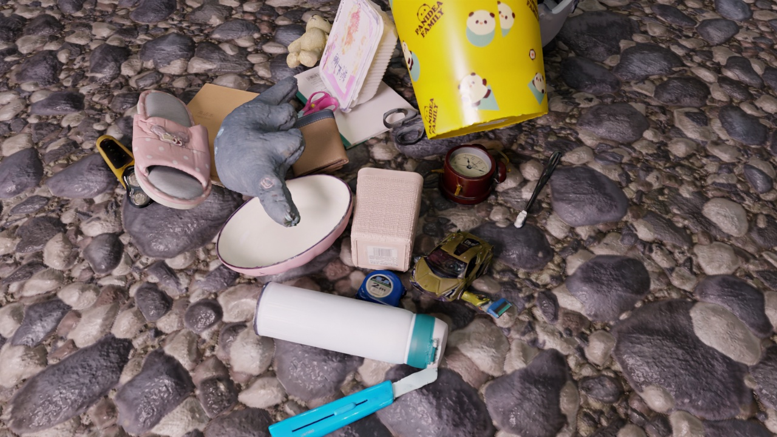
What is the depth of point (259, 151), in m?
0.76
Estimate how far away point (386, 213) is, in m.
0.71
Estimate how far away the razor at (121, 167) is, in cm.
82.3
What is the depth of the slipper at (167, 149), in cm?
81.5
